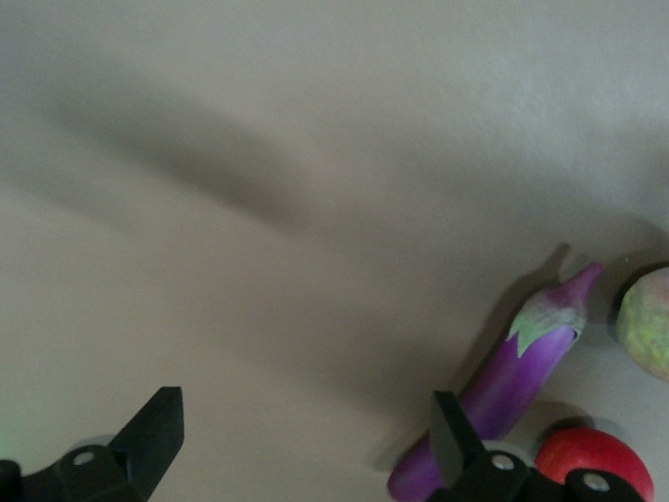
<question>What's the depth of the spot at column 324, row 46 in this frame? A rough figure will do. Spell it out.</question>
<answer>twenty-one centimetres</answer>
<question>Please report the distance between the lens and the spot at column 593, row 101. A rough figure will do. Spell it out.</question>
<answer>twenty-three centimetres</answer>
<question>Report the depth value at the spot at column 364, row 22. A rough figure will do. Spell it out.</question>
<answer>twenty-one centimetres</answer>
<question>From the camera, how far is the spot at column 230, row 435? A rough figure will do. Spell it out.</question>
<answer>thirty-five centimetres</answer>
